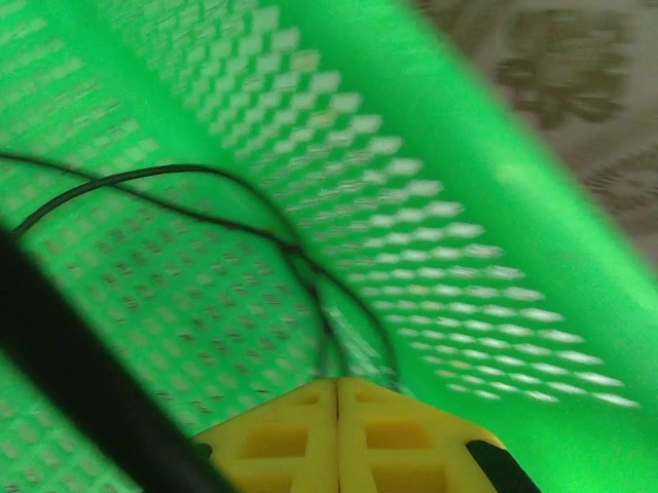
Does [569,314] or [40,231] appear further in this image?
[40,231]

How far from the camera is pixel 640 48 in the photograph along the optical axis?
0.539 feet

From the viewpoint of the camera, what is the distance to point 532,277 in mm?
99

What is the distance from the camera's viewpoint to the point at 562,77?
7.70 inches

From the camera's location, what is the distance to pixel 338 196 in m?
0.13

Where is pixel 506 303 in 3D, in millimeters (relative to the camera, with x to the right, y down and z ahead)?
(48, 16, 110)

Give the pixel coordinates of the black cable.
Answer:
(185, 169)

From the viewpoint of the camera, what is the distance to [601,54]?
6.93 inches

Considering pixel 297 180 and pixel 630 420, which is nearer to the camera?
pixel 630 420

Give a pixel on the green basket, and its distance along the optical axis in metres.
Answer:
(514, 195), 0.090 metres

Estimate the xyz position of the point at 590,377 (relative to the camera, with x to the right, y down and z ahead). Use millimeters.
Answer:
(68, 35, 105)

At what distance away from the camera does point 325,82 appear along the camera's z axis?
0.10m

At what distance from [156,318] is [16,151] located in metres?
0.09

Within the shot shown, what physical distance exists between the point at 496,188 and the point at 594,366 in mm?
54

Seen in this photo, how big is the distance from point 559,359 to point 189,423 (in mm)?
128

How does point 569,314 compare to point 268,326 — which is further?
point 268,326

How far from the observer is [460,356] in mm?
144

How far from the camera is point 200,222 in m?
0.16

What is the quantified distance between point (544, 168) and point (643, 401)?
0.06 m
